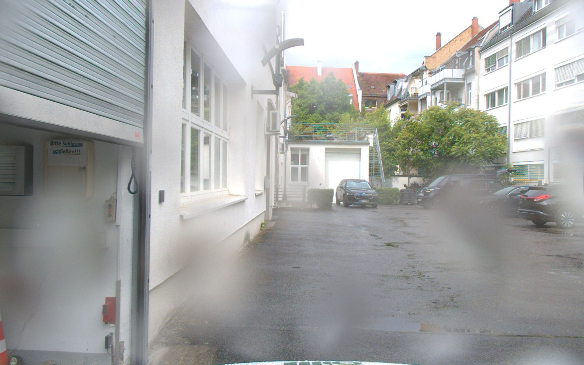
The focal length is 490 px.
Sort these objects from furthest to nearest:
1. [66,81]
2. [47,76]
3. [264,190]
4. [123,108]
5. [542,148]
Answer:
[542,148], [264,190], [123,108], [66,81], [47,76]

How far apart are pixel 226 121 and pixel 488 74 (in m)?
38.8

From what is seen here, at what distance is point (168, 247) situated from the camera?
4.45 meters

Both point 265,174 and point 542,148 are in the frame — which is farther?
point 542,148

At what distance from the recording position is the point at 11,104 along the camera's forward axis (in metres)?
2.05

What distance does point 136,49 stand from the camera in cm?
352

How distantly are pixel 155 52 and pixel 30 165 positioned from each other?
1.27m

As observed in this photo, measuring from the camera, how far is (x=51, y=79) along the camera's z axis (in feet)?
7.85

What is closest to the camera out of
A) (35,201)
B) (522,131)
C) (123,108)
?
(123,108)

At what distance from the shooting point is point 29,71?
2.25m

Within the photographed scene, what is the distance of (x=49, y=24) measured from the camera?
235cm

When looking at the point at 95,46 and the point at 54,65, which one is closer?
the point at 54,65

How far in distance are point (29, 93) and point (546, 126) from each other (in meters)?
37.3

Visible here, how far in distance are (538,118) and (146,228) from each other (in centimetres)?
3694

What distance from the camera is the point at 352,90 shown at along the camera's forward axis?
78.7 metres

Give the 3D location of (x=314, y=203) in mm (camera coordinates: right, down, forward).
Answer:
(768, 1032, 21873)

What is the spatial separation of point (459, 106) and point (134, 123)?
1861 inches

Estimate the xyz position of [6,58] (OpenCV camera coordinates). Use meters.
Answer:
(-1.20, -0.47, 2.02)

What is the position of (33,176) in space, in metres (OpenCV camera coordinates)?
(-1.97, -0.02, 3.68)

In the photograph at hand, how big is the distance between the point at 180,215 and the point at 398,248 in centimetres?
678

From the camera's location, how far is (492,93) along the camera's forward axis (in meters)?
42.7

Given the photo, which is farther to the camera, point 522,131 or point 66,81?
point 522,131

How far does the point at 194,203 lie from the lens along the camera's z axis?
6.54 metres
